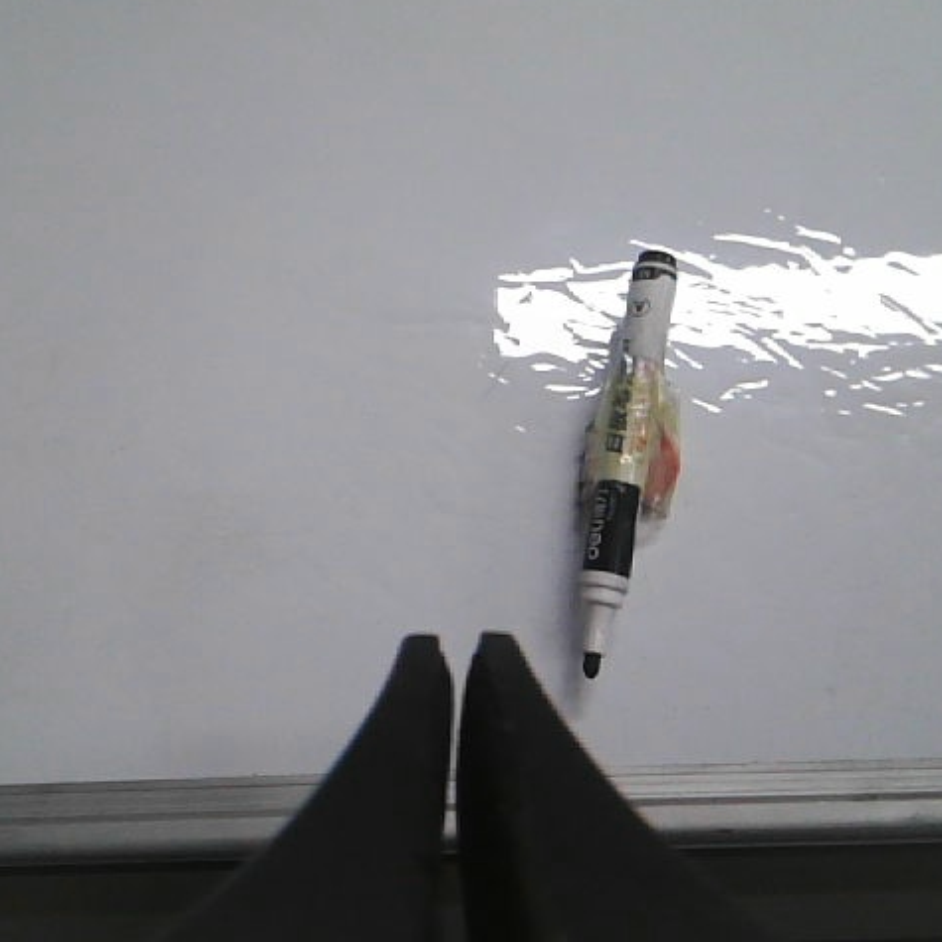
Find: distance between gripper tips and the marker. A rough figure will do.

7 inches.

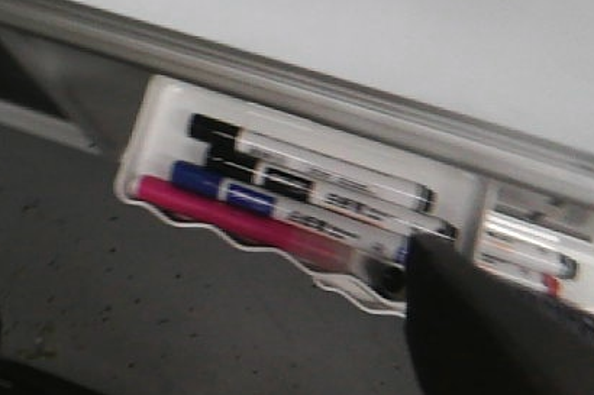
Find: distance between gripper tips and the marker @ (x=319, y=167). A rough figure will do.

12 inches.

